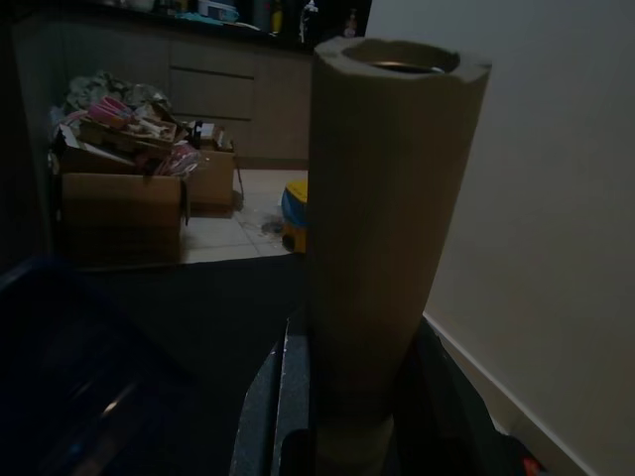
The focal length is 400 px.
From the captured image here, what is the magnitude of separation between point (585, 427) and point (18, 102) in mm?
1418

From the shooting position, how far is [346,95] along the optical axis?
6.7 centimetres

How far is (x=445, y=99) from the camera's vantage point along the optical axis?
64 millimetres

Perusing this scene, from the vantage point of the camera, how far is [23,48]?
954 mm

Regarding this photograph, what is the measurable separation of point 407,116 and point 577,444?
1079 mm

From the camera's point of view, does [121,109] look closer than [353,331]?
No

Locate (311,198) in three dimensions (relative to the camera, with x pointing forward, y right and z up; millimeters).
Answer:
(68, -1, 6)

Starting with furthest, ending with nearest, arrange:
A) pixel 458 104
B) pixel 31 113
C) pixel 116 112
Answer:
pixel 116 112
pixel 31 113
pixel 458 104

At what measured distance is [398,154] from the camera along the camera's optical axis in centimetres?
6.7

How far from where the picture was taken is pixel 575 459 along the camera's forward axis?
34.11 inches

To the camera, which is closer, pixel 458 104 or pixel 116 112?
pixel 458 104

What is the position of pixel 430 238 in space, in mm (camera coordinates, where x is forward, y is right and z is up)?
(65, 18, -1)

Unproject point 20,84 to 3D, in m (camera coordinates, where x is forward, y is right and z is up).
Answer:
(0.890, -0.657, 0.327)

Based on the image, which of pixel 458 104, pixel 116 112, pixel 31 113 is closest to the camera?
pixel 458 104

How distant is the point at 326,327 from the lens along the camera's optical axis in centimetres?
7.5

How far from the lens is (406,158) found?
0.067 meters

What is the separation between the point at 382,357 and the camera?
77 mm

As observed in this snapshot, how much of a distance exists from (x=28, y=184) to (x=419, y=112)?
44.83 inches

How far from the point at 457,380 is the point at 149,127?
59.82 inches

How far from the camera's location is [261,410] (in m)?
0.069

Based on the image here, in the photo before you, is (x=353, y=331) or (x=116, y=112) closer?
(x=353, y=331)

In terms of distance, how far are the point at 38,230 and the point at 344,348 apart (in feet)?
3.857

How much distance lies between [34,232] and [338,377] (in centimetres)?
116.7
